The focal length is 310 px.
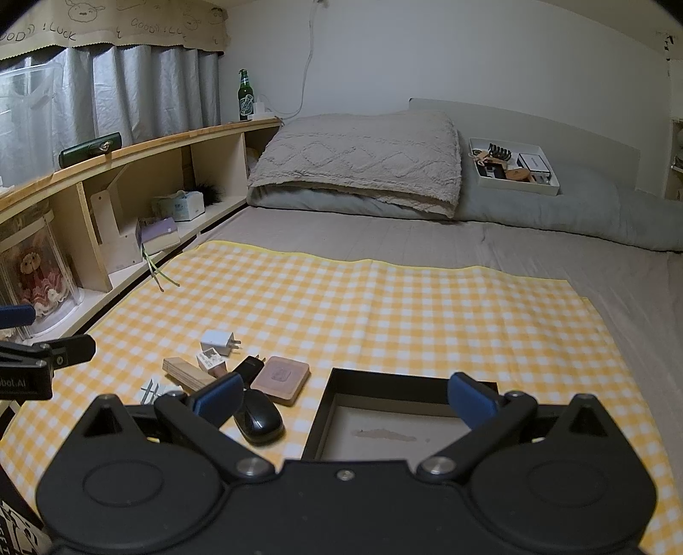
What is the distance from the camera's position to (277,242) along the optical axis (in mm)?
840

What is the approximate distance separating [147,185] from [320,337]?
2.823 ft

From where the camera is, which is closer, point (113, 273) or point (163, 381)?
point (163, 381)

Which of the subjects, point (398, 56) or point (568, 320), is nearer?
point (568, 320)

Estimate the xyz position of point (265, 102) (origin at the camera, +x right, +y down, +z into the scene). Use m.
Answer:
(-0.376, -0.887, 1.229)

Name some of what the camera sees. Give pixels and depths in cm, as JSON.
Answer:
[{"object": "empty black box", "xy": [384, 422], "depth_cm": 37.6}]

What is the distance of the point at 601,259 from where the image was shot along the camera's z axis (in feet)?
2.511

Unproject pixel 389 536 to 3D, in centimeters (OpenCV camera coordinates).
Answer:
(0.6, 3.7, 3.9)

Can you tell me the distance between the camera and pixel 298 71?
44.56 inches

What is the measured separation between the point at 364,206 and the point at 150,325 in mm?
753

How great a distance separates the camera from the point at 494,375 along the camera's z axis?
1.419ft

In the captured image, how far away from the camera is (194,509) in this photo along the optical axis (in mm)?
40

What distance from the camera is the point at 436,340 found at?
51.4cm

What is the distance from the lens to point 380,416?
38.4 cm

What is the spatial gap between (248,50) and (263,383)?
1.472 metres

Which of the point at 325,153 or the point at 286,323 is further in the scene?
the point at 325,153

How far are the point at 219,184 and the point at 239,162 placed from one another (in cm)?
13.2

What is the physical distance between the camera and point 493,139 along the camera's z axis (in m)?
1.083
